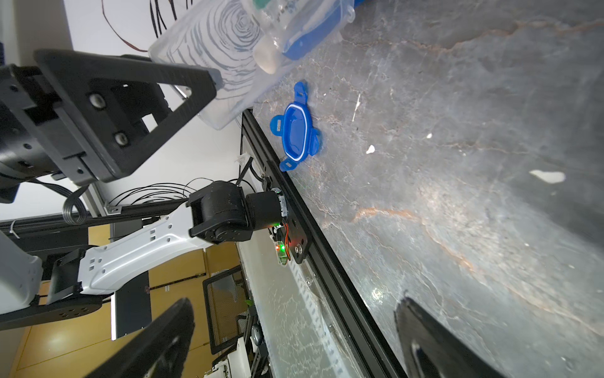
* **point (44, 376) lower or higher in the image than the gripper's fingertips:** lower
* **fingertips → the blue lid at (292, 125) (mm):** 282
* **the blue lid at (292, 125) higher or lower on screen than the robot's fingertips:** higher
